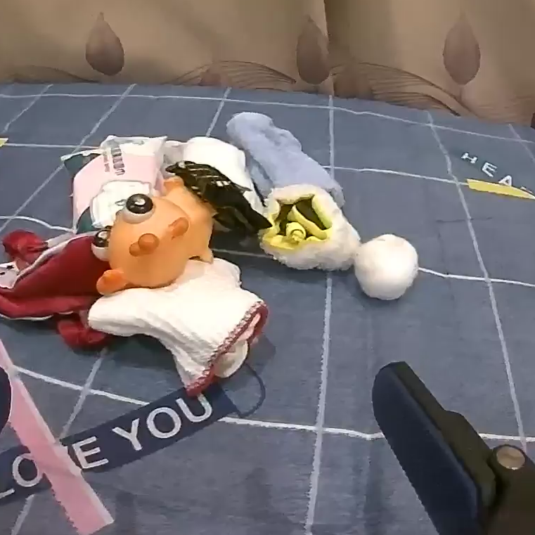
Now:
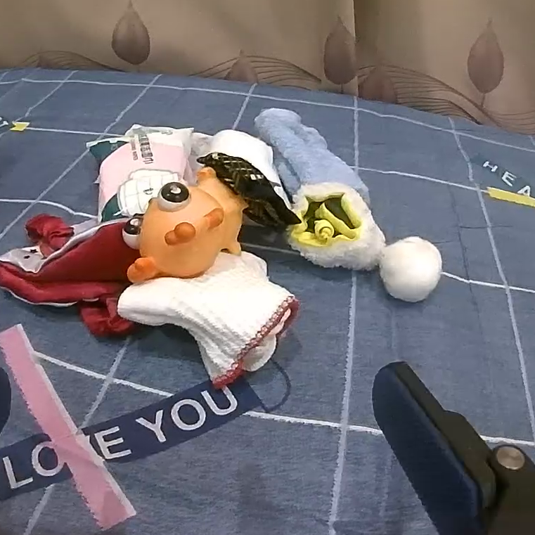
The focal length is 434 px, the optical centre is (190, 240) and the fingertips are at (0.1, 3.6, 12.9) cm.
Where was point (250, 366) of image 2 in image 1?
[222, 373]
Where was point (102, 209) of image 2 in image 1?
[76, 222]
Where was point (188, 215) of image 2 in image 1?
[152, 226]
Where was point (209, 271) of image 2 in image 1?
[178, 280]
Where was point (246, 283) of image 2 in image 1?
[214, 290]
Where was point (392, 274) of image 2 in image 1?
[366, 273]
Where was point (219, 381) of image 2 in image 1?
[192, 388]
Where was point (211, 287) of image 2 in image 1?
[179, 296]
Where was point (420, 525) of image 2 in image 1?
[398, 527]
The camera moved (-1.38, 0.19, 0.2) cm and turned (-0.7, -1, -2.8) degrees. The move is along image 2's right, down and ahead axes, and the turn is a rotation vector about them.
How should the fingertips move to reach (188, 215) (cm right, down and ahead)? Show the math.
In image 1: (152, 226)
Lens distortion: small
Without the rotation = (152, 226) rotated by (0.7, 1, 2.8) degrees = (160, 219)
Disparity in x = 160 - 188 = -28 px
Pixels from centre = 160 - 190 = -30 px
Depth = (focal length * move right - pixels from centre * move ahead) / disparity = (434 * (-1.38) - (-30) * 0.2) / (-28) = (-598.92 - (-6)) / (-28) = -592.92 / (-28) = 21.2 cm
Right of the camera = (x - centre x) * depth / focal length = (188 - 190) * 21.2 / 434 = -0.1 cm
Down from the camera = (y - centre y) * depth / focal length = (215 - 240) * 21.2 / 434 = -1.2 cm
From the fingertips = (right, down, depth) - fingertips = (-0.1, -1.2, 21.2) - (0.1, 3.6, 12.9) = (-0.2, -4.8, 8.3) cm
Between the fingers? no
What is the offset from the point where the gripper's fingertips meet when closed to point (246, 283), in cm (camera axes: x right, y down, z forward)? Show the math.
In image 1: (214, 290)
Lens distortion: small
Without the rotation = (214, 290) rotated by (0.7, 1, 2.8) degrees = (219, 286)
Disparity in x = 219 - 246 = -27 px
Pixels from centre = 219 - 190 = 29 px
Depth = (focal length * move right - pixels from centre * move ahead) / disparity = (434 * (-1.38) - 29 * 0.2) / (-27) = (-598.92 - 5.8) / (-27) = -604.72 / (-27) = 22.4 cm
Right of the camera = (x - centre x) * depth / focal length = (246 - 190) * 22.4 / 434 = 2.9 cm
Down from the camera = (y - centre y) * depth / focal length = (283 - 240) * 22.4 / 434 = 2.2 cm
From the fingertips = (right, down, depth) - fingertips = (2.9, 2.2, 22.4) - (0.1, 3.6, 12.9) = (2.8, -1.4, 9.5) cm
Between the fingers? no
